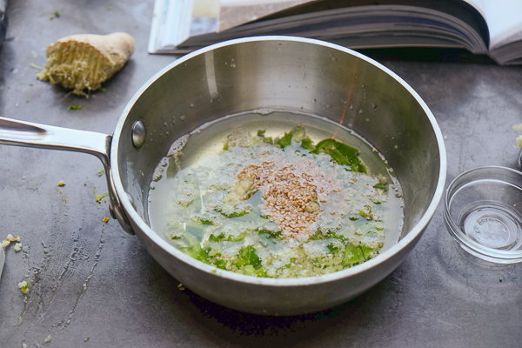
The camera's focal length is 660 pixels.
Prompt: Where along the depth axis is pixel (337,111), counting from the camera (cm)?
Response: about 48 cm

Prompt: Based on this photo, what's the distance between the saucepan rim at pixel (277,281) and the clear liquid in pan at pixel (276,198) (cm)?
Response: about 10 cm

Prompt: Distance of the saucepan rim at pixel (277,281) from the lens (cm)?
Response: about 33 cm

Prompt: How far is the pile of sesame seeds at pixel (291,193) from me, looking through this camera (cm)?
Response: about 43 cm

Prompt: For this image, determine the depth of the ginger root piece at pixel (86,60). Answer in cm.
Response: about 49 cm

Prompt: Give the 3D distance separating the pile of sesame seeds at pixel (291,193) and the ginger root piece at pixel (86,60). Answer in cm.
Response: about 19 cm

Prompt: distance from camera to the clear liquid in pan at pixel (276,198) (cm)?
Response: about 43 cm

